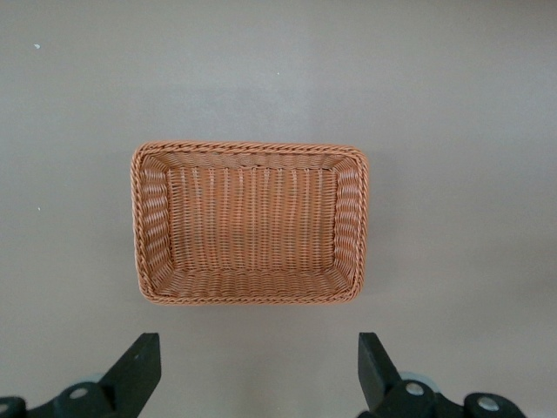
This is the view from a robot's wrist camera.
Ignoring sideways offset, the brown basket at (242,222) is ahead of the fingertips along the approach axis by 39.2 cm.
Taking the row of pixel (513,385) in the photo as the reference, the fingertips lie above it.
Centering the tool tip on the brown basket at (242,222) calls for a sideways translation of 5.4 cm to the left.
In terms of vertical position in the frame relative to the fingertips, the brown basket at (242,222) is further up.
